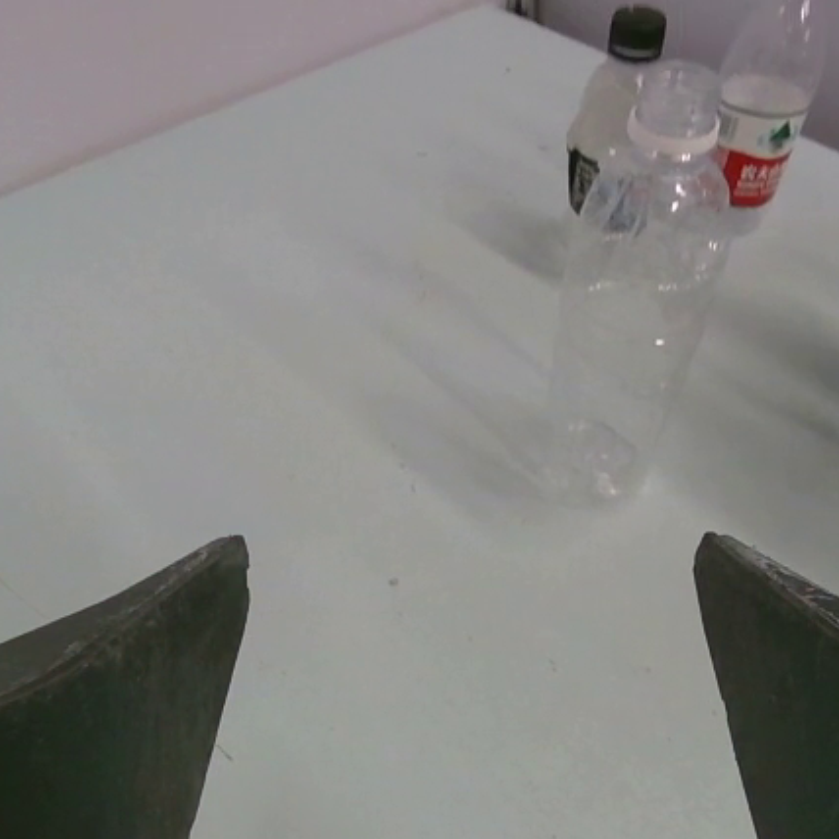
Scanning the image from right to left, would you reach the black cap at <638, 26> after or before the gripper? before
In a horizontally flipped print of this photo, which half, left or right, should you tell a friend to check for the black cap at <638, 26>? left
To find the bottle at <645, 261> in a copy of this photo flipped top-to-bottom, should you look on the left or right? right
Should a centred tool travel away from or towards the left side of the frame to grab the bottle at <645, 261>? away from
